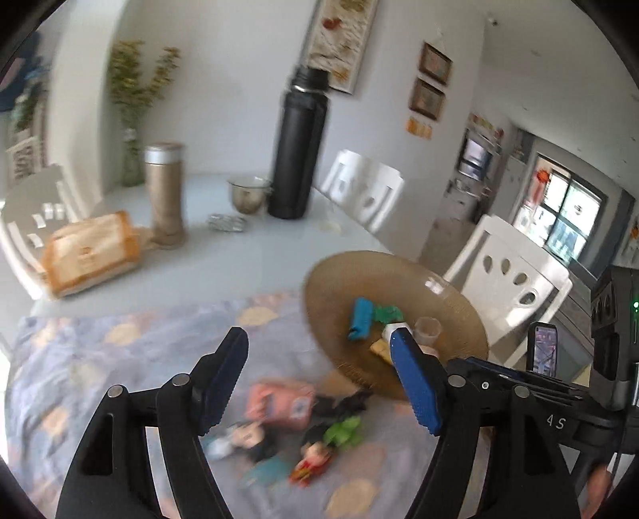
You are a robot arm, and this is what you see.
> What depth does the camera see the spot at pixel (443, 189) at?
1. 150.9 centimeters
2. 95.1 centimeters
1.
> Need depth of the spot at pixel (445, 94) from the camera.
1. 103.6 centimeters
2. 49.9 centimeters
1.
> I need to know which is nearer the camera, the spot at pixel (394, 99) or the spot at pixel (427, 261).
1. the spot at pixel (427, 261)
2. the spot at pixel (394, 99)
2.
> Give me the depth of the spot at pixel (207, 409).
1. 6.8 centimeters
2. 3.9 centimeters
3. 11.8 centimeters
1.
